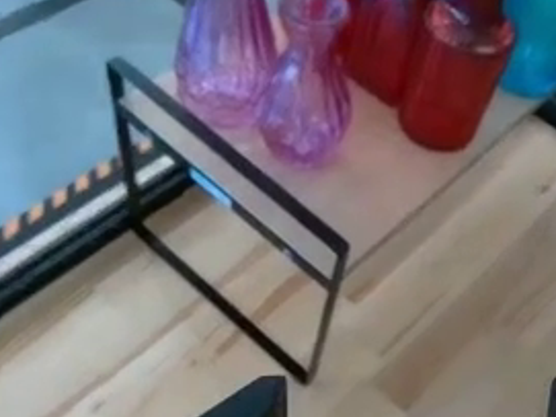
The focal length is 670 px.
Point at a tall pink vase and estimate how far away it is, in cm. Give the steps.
Location: (228, 46)
Edges: (185, 11), (271, 30)
Size in the image = √((271 − 185)² + (30 − 11)²) = 88 px
Actual size ≈ 5.3 cm
Distance = focal length × actual size / size in the image = 670 × 5.3 / 88 = 40.4 cm
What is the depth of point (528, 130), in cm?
71.2
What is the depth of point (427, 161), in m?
0.46
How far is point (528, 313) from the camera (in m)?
0.59
